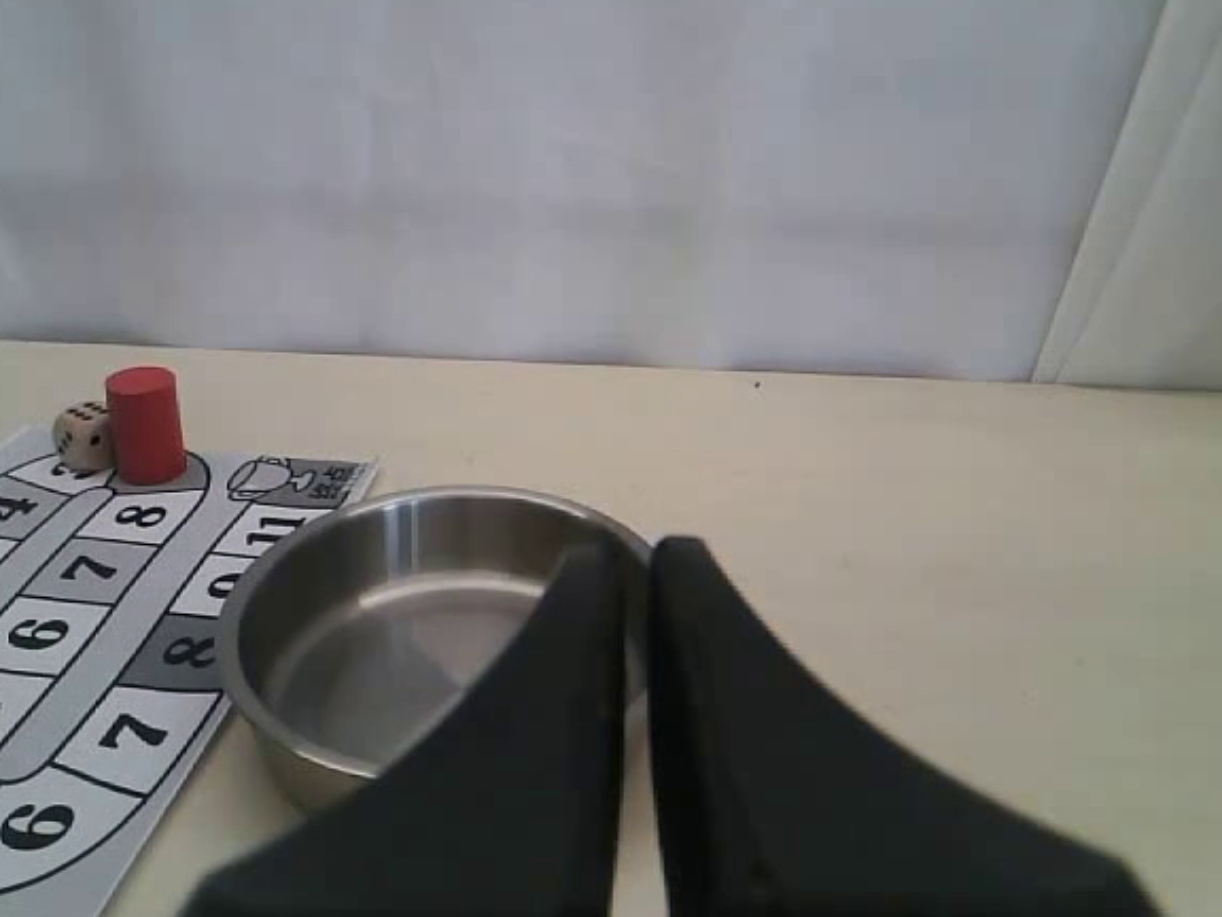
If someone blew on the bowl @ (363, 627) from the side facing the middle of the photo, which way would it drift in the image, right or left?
Left

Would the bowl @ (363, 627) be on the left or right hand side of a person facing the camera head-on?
Right

